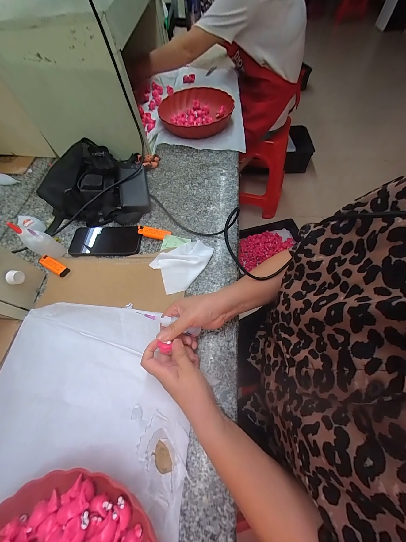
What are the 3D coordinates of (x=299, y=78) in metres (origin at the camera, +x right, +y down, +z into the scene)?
(0.443, -0.886, 0.931)

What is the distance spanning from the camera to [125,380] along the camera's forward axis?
13.18 inches

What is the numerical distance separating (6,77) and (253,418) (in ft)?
3.184

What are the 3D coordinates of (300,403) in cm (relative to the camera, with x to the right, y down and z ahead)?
(10.6, 14.3, 21.8)

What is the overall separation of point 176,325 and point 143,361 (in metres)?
0.072

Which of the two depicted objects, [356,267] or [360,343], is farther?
[356,267]

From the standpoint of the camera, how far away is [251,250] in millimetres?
1272

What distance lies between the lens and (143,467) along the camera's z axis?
28.1 centimetres

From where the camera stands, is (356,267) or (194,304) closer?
(356,267)

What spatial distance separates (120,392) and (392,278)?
1.263 ft

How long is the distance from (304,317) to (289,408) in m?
0.104

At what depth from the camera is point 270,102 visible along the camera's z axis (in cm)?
92.3

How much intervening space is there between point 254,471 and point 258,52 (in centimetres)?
127.4

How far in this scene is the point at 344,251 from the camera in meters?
0.231

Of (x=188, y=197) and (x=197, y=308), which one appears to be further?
(x=188, y=197)

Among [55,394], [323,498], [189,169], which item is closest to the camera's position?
[323,498]

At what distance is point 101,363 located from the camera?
34.5cm

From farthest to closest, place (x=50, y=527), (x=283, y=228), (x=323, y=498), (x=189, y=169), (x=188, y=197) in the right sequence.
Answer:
1. (x=283, y=228)
2. (x=189, y=169)
3. (x=188, y=197)
4. (x=50, y=527)
5. (x=323, y=498)

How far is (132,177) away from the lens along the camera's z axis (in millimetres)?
536

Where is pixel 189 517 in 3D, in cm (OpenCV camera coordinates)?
(-1.8, 32.5, 26.7)

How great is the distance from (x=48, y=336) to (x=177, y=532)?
34.7 cm

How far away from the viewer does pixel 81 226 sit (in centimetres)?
52.2

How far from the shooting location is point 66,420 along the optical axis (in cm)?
30.5
